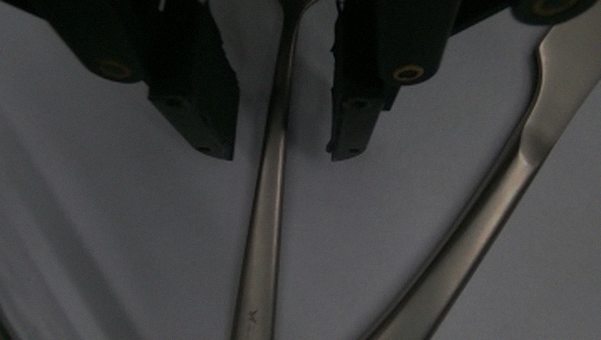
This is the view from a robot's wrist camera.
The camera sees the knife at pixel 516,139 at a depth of 4.2 inches.
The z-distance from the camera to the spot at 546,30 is 4.3 inches.
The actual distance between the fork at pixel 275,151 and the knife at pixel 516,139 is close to 2.9 inches.
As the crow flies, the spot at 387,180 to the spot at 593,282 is 2.7 inches.
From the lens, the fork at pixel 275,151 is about 4.4 inches away.
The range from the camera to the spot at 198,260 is 4.3 inches.
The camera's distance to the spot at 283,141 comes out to 4.4 inches.
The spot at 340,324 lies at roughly 4.2 inches from the camera.
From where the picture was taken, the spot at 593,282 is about 4.1 inches away.
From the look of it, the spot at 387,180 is 4.3 inches from the camera.
